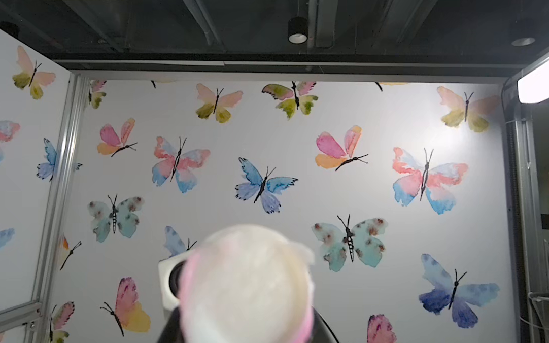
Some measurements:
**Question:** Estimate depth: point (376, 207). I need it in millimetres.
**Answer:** That's 783 mm.

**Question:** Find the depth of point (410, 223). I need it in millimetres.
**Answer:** I'd say 776 mm.

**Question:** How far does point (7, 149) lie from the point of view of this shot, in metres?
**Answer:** The depth is 0.682 m.

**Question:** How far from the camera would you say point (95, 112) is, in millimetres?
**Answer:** Roughly 848 mm.

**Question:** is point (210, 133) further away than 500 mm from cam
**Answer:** yes

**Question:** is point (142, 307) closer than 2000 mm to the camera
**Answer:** yes

